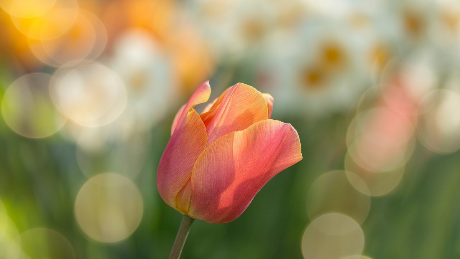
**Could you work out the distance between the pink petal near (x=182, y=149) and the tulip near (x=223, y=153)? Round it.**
2cm

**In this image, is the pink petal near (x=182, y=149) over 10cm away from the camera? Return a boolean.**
true

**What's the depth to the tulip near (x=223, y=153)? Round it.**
25cm

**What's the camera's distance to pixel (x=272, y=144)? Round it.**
24cm

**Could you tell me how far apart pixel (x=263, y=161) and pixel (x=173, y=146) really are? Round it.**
4cm

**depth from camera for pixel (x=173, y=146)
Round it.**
26cm

